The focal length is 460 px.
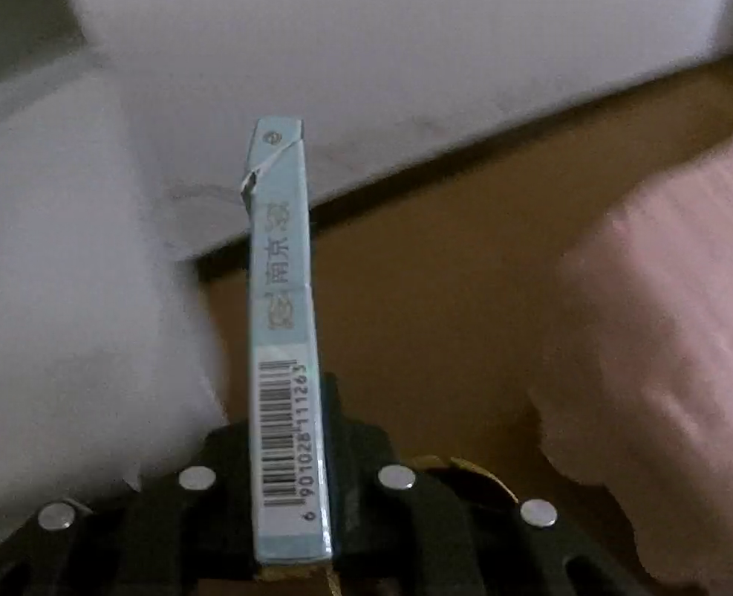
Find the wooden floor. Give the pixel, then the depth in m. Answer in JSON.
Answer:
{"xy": [442, 270], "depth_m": 0.911}

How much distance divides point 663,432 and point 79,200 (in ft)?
1.681

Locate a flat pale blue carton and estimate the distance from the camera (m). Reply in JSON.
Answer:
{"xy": [284, 300], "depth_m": 0.103}

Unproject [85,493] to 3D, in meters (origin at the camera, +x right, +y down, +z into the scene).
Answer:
(-0.102, 0.075, 0.135)

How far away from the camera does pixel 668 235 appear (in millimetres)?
451

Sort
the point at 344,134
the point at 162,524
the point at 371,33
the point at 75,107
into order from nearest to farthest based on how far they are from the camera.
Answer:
the point at 162,524 → the point at 75,107 → the point at 371,33 → the point at 344,134

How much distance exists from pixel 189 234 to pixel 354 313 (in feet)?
1.150

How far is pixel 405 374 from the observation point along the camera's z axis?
79.2 centimetres

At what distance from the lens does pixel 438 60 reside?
32.01 inches

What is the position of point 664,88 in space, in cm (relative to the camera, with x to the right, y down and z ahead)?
(119.3, -77.6, 135.3)

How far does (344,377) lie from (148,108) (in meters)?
0.553

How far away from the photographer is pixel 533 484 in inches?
26.28

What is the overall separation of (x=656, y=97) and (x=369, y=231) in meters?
1.264

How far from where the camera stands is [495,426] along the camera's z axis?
0.727 metres

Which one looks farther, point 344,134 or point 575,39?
point 575,39

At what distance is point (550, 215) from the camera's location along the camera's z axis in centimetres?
98.7

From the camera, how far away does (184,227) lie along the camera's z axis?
2.629 feet

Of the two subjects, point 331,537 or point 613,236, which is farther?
point 613,236

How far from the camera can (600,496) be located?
63.8 centimetres
